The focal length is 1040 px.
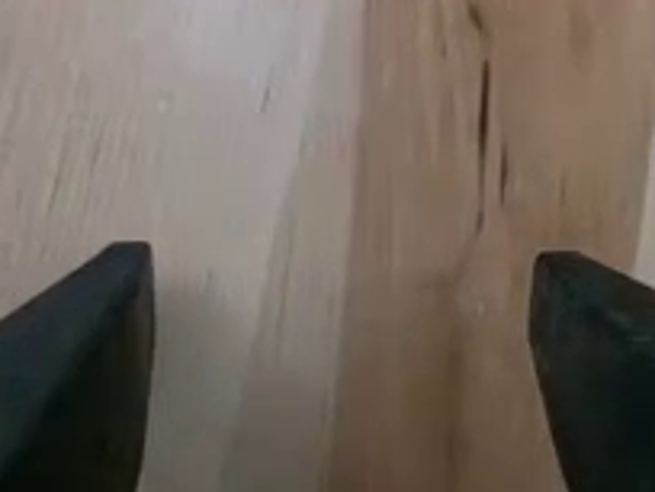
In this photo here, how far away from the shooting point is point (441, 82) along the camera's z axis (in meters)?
0.12

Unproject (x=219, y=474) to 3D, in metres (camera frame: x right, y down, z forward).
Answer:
(-0.012, 0.024, 0.111)

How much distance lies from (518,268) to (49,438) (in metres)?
0.07

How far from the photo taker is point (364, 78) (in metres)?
0.12

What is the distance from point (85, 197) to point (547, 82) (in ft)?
0.19

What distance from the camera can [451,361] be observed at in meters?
0.12

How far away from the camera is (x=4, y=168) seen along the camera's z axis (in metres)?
0.11

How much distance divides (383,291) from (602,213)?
0.099 feet

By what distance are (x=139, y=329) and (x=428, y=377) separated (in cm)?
3.7

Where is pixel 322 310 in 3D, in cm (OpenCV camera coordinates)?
(-0.1, 0.7, 11.7)

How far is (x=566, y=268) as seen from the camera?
0.10 meters

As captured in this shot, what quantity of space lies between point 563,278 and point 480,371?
2.3cm

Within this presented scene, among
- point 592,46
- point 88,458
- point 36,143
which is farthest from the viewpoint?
point 592,46

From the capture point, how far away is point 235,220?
11.5 cm

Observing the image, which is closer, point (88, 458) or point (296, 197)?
point (88, 458)

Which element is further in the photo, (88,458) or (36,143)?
(36,143)

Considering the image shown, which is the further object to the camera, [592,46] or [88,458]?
[592,46]

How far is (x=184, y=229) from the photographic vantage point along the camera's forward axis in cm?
11.3

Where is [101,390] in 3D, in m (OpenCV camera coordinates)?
(-0.018, 0.011, 0.084)

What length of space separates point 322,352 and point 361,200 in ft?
0.06

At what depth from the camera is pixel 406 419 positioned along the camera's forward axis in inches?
4.66

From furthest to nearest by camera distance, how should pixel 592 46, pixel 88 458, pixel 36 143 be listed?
pixel 592 46 > pixel 36 143 > pixel 88 458

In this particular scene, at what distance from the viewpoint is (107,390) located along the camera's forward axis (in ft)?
0.28
